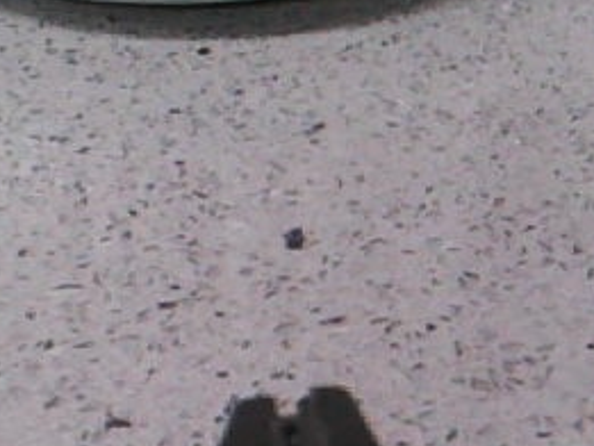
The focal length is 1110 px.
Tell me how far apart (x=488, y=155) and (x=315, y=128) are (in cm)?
3.6

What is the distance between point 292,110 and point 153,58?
0.126ft

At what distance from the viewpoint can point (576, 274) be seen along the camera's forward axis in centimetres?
19.6

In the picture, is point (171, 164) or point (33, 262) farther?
point (171, 164)

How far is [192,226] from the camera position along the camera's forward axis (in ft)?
0.676

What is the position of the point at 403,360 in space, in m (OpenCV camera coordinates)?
(0.017, 0.022, 0.180)

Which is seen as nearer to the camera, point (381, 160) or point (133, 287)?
point (133, 287)

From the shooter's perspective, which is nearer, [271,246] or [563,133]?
[271,246]

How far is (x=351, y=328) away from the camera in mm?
186

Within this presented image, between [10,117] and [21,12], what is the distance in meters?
0.045

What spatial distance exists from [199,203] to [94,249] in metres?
0.022

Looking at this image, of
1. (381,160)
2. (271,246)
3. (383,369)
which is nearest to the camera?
(383,369)

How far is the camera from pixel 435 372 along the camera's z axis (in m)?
0.178

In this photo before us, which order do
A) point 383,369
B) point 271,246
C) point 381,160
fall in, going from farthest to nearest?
1. point 381,160
2. point 271,246
3. point 383,369

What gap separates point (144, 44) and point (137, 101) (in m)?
0.024

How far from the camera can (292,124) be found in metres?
0.232

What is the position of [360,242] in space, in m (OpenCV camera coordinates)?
(0.012, 0.003, 0.202)

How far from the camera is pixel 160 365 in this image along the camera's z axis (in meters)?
0.180

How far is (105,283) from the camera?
19.5cm

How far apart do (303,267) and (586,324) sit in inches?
1.93

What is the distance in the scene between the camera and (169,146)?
0.226 m

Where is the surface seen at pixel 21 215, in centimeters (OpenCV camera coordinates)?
(-5.2, -0.2, 20.9)

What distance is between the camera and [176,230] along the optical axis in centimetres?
20.5
